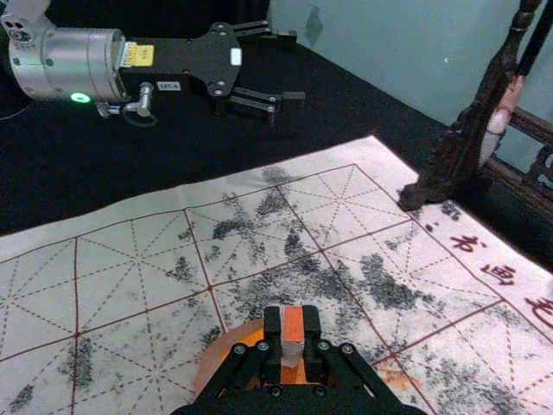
Give the 3D distance separating the spot at pixel 397,349 and the spot at pixel 321,188.
The 3D distance between the spot at pixel 397,349 and the spot at pixel 321,188 comes to 7.0 inches.
how far away is the spot at pixel 137,373 from the spot at pixel 403,289
The estimated distance from the spot at pixel 137,373 to the spot at pixel 403,289 is 7.8 inches.
depth from camera for the spot at pixel 147,292
From where the picture was taken, the spot at pixel 147,292 is about 10.4 inches away.
Along the viewing direction, how far away is the spot at pixel 321,188?
Seen from the camera, the spot at pixel 321,188 lies at a depth of 14.1 inches.
